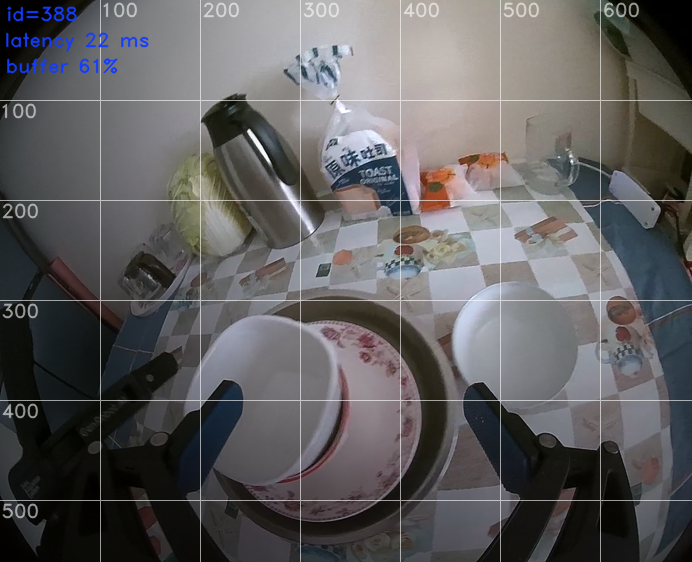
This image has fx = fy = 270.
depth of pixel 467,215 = 35.0 cm.
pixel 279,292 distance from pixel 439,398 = 28.1 cm.
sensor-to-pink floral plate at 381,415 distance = 21.4 cm.
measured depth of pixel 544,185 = 32.3 cm.
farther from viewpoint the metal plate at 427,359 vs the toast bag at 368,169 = The toast bag.
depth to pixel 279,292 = 38.7 cm.
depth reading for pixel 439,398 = 18.6 cm.
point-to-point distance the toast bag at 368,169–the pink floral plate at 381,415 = 30.4 cm.
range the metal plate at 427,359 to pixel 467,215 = 25.1 cm.
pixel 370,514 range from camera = 14.6 cm.
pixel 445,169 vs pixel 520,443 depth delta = 30.3 cm.
